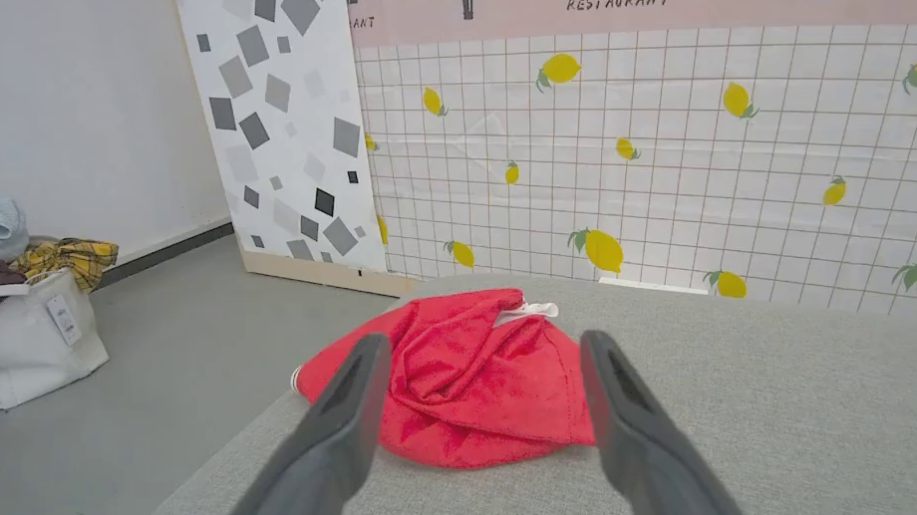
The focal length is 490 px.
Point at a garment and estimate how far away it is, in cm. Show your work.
Position in the image: (469, 386)
Edge pixels: (425, 298), (453, 468)
Span in the image = √((453 − 425)² + (468 − 298)²) = 172 px
True span ≈ 12.6 cm
Depth = focal length × true span / span in the image = 490 × 12.6 / 172 = 35.9 cm
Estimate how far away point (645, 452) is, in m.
0.077
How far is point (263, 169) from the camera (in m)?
1.346
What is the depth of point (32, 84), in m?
1.282
